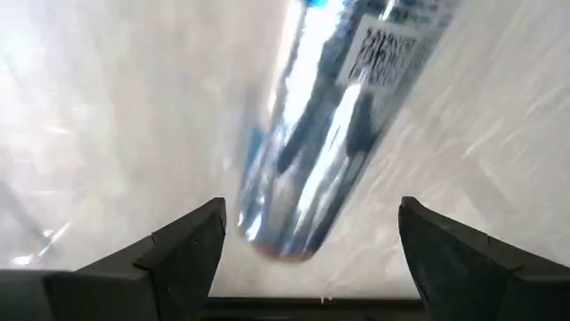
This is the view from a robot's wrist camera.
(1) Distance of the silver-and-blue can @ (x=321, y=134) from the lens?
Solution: 16.2 centimetres.
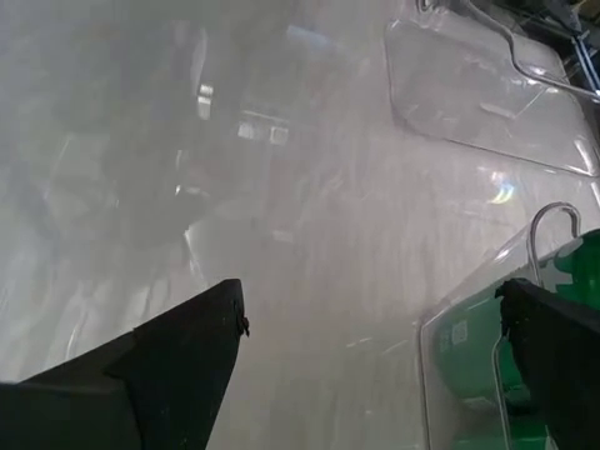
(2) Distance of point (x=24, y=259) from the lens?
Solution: 20.7 centimetres.
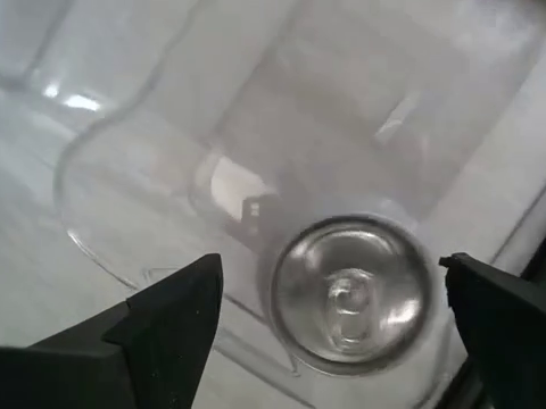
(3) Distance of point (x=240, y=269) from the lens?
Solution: 26.0 centimetres.
